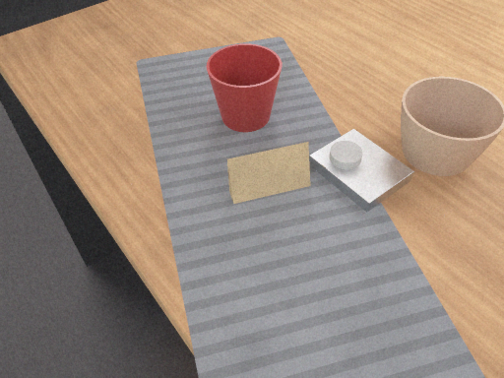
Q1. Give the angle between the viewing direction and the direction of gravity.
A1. roughly 41°

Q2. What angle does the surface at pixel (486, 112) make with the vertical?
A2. roughly 10°

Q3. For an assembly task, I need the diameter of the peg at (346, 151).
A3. roughly 3.7 cm

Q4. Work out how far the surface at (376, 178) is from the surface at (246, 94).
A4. roughly 17.4 cm

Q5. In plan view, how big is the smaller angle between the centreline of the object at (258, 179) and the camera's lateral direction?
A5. roughly 16°

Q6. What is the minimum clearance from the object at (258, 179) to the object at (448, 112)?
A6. roughly 11.1 cm

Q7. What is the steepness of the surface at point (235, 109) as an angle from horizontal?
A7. roughly 80°

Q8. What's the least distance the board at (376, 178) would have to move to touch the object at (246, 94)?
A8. roughly 8.2 cm

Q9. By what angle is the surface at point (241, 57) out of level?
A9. roughly 80°

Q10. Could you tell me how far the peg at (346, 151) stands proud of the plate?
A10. roughly 1.1 cm

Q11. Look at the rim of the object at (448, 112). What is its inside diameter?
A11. roughly 10.3 cm

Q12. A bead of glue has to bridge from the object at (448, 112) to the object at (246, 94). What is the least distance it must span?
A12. roughly 14.1 cm

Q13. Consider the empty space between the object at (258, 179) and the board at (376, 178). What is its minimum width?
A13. roughly 1.4 cm

